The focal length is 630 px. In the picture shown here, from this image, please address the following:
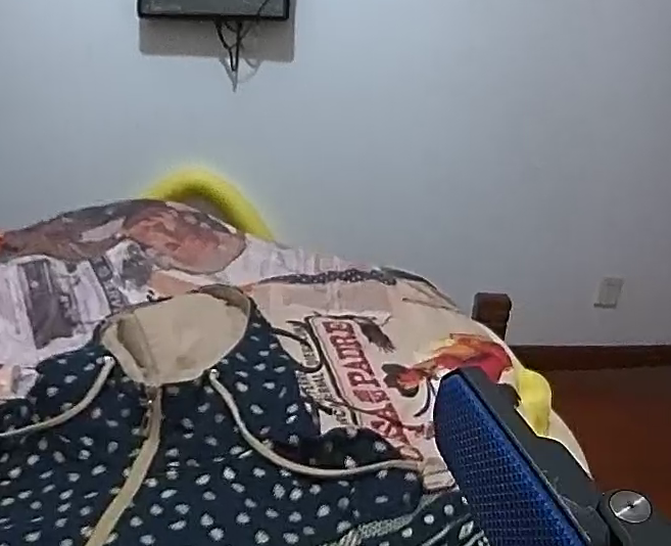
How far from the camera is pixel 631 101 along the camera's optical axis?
1688 millimetres

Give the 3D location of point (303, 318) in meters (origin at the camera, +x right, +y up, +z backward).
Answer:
(-0.038, -0.056, -0.777)

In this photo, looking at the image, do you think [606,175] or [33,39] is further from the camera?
[606,175]

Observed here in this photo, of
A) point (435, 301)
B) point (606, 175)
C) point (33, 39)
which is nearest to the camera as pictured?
point (435, 301)

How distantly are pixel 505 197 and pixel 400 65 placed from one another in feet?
1.584

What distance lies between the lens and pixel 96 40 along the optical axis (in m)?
1.562

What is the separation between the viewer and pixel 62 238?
0.919m

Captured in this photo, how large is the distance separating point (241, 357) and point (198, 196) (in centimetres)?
115.8

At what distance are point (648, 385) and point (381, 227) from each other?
41.69 inches

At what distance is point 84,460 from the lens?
0.533 meters

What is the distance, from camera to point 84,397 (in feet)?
1.839

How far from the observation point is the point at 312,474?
1.708ft

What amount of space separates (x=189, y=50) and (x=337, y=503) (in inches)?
55.25

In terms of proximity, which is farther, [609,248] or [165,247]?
[609,248]

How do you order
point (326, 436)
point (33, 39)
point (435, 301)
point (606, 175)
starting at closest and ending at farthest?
point (326, 436), point (435, 301), point (33, 39), point (606, 175)

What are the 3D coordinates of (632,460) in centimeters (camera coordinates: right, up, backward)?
(82.9, -51.5, -151.8)

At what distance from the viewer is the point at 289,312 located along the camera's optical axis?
0.804 metres

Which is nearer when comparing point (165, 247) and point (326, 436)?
point (326, 436)

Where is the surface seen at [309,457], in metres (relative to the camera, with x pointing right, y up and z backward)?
(-0.016, -0.161, -0.536)

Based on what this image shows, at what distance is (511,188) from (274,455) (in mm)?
1411

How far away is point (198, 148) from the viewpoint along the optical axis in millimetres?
1689

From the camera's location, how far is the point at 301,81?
1.634 metres

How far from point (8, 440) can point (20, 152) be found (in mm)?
1373
